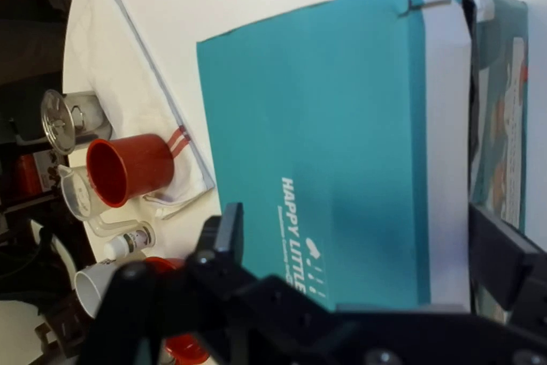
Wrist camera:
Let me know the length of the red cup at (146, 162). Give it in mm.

119 mm

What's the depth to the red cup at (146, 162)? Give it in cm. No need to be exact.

50 cm

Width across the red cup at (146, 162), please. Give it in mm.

79 mm

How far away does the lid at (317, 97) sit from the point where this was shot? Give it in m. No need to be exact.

0.17 m

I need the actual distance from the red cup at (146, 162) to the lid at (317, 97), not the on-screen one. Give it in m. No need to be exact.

0.38 m

